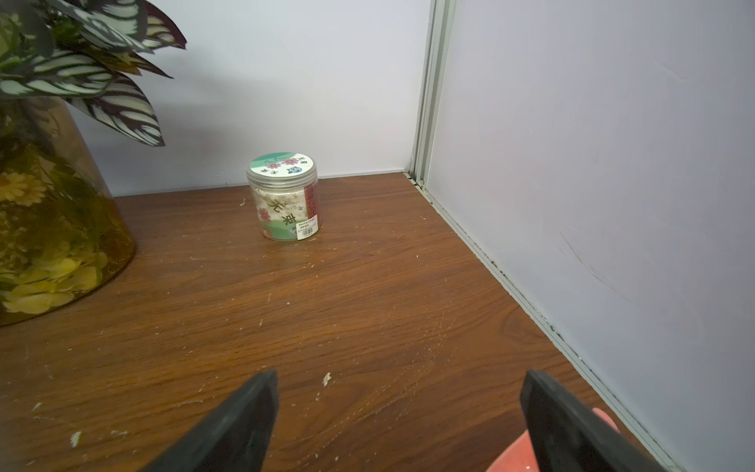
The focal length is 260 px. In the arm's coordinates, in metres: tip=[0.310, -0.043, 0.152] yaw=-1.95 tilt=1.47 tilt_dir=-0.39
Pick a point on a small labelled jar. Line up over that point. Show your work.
Small labelled jar: at (286, 201)
Where the gripper would land: below the image
Error right in the image ≈ -0.134 m
Error up in the image ≈ 0.251 m
Image right, in the arm's axes = (cos(yaw), sin(yaw)) = (cos(-1.95), sin(-1.95)) = (-0.370, -0.929)
Image up, in the arm's axes = (-sin(yaw), cos(yaw)) = (0.929, -0.370)
Move = error right × image right + error up × image up = -0.134 × (-0.370, -0.929) + 0.251 × (0.929, -0.370) = (0.283, 0.032) m
Target = tip + move = (0.310, -0.043) + (0.283, 0.032) = (0.593, -0.011) m
Distance to move = √(0.283² + 0.032²) = 0.285 m
Already lined up (within 0.02 m)? 0.285 ≥ 0.02, so no
